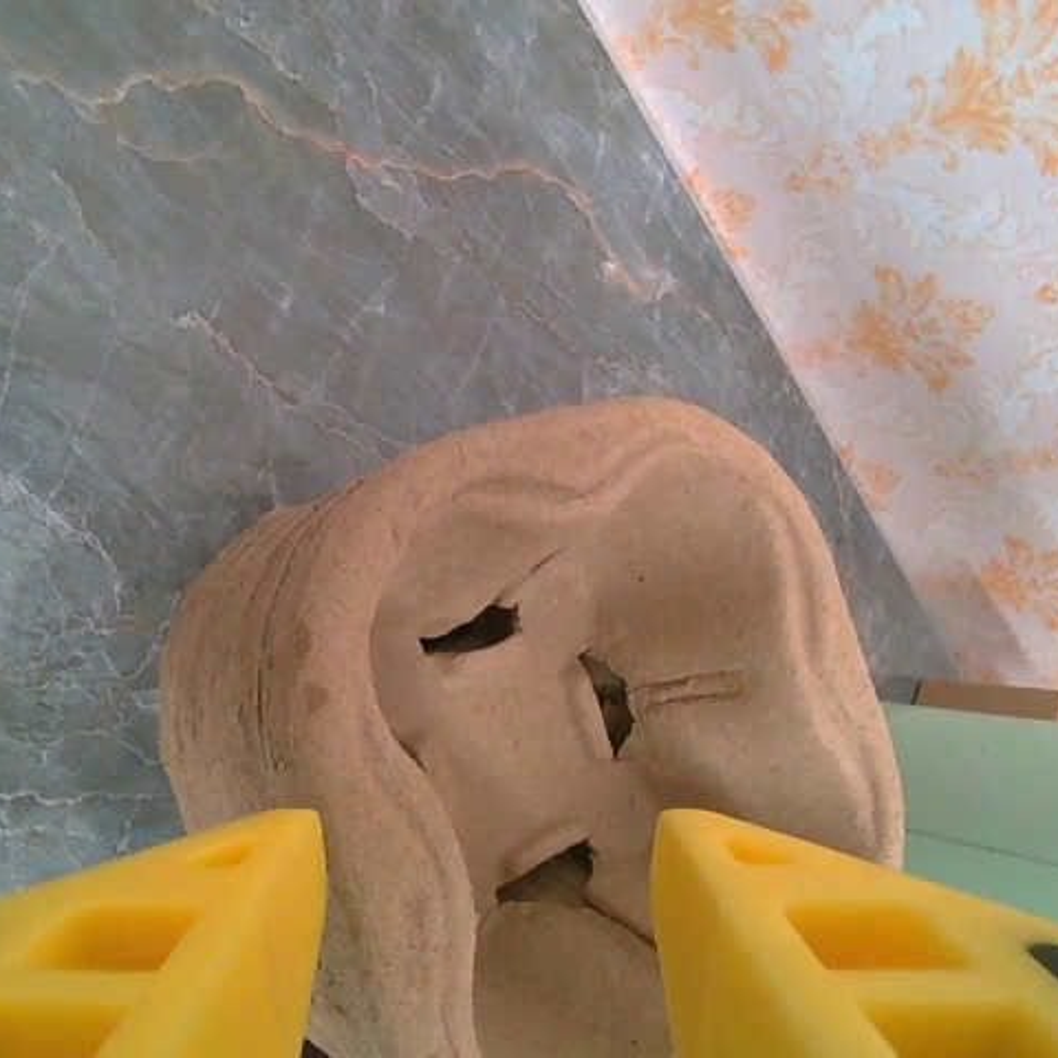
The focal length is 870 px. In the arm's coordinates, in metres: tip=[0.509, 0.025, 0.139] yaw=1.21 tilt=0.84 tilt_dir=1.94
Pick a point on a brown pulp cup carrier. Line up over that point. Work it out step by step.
Brown pulp cup carrier: pixel (563, 627)
Spot straight below the gripper: (423, 828)
Gap right in the image ≈ 0.053 m
Gap up in the image ≈ 0.021 m
Image right, in the arm's axes = (cos(yaw), sin(yaw)) = (cos(1.21), sin(1.21)) = (0.353, 0.936)
Image up, in the arm's axes = (-sin(yaw), cos(yaw)) = (-0.936, 0.353)
Move = gap right * image right + gap up * image up = 0.053 * (0.353, 0.936) + 0.021 * (-0.936, 0.353) = (-0.001, 0.057) m
New position = tip + move = (0.509, 0.025) + (-0.001, 0.057) = (0.508, 0.082) m
Distance to move = sqrt((-0.001)^2 + 0.057^2) = 0.057 m
Lined up already (within 0.02 m)? 0.057 >= 0.02, so no
